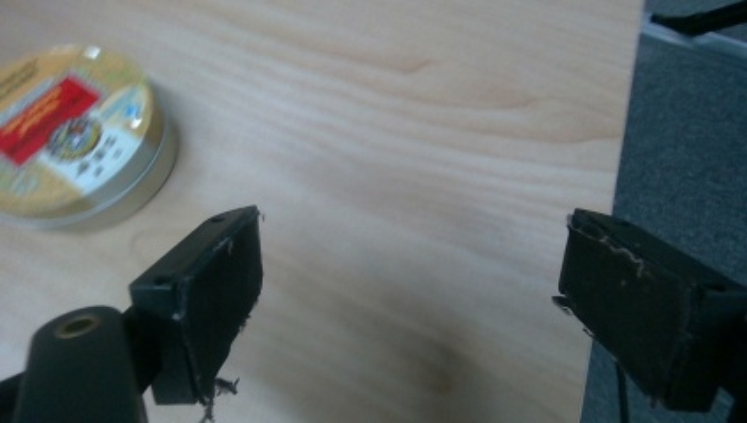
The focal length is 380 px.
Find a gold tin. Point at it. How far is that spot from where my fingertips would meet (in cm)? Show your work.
Where the fingertips would meet: at (403, 233), depth ~ 11.2 cm
Gold tin: at (76, 134), depth ~ 13.3 cm
Forward = object depth - fingertip depth = 13.3 - 11.2 = 2.1 cm
Right of the fingertips ~ -11.3 cm
Down from the fingertips ~ -3.3 cm
Distance = sqrt(forward**2 + right**2 + down**2) = sqrt(2.1**2 + (-11.3)**2 + (-3.3)**2) = 12.0 cm
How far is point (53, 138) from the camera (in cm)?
13.2
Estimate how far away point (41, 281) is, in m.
0.137
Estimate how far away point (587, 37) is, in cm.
19.5
